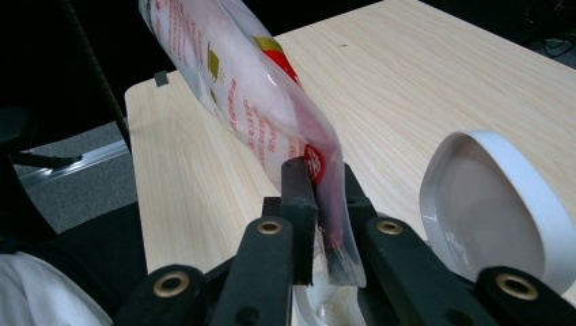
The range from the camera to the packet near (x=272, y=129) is 125 mm.
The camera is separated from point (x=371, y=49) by 495 mm.
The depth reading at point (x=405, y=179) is 321 mm.
